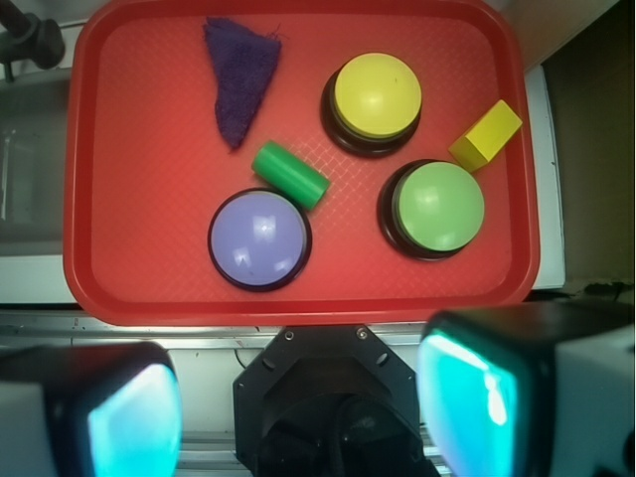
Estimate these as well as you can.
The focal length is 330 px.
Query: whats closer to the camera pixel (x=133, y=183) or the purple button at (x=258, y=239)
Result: That's the purple button at (x=258, y=239).
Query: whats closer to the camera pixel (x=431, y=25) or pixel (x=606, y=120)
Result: That's pixel (x=606, y=120).
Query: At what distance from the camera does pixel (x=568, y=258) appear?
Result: Roughly 11.8 inches.
